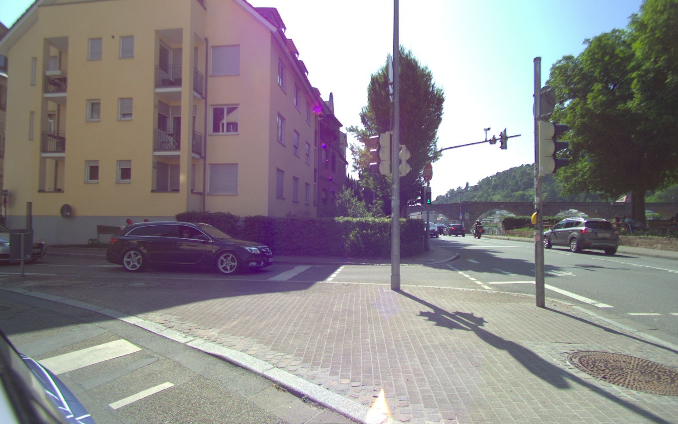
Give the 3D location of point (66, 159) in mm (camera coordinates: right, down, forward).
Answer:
(-12344, -2300, 16302)

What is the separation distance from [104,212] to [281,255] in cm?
853

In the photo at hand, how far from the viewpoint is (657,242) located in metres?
19.4

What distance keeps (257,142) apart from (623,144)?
27089 mm

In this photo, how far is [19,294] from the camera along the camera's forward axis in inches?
261

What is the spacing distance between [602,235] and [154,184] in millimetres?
20389

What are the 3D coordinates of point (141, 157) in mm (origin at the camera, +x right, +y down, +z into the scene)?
(-8630, -2323, 15796)

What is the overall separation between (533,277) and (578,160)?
23.9 m

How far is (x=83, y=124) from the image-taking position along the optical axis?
53.3 feet

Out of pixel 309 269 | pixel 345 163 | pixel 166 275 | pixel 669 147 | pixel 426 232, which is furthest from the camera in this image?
pixel 345 163

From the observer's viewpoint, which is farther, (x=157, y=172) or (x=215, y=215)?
(x=157, y=172)

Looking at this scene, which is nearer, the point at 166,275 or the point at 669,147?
the point at 166,275

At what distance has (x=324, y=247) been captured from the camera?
47.3ft

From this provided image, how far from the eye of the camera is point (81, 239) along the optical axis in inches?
624

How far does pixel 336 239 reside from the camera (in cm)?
1435

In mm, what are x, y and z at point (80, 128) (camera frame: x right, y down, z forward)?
(-11683, -3671, 16264)

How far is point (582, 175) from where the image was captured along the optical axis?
30016 mm

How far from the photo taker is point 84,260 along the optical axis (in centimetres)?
1327

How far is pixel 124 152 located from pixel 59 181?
4.99 meters

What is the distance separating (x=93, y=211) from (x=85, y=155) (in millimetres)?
2530

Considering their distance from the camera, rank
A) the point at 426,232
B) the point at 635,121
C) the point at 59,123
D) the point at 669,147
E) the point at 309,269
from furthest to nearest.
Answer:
the point at 669,147 > the point at 635,121 > the point at 59,123 > the point at 426,232 > the point at 309,269

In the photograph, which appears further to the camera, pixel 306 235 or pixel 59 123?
pixel 59 123

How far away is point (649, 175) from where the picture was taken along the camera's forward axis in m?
25.7
